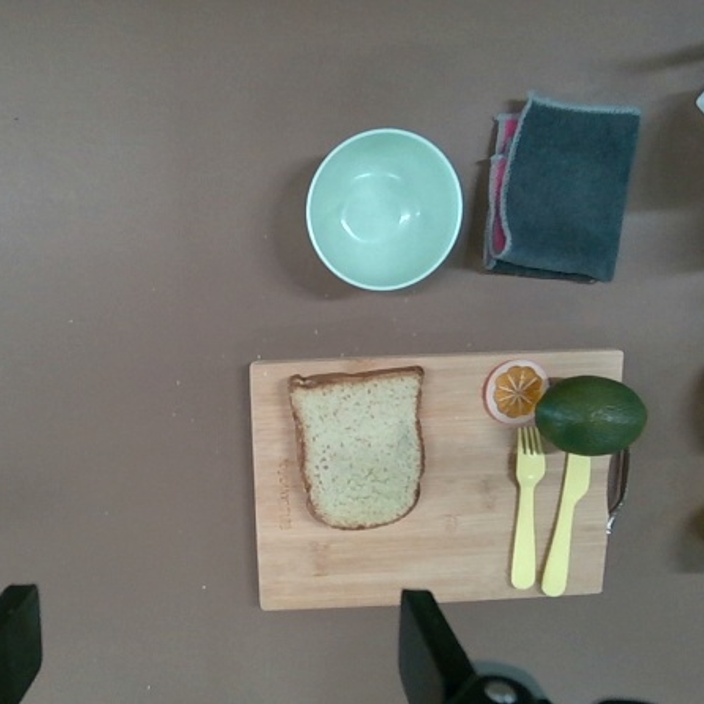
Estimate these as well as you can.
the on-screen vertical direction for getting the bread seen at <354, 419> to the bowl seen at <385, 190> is up
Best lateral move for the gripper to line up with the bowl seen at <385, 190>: right.
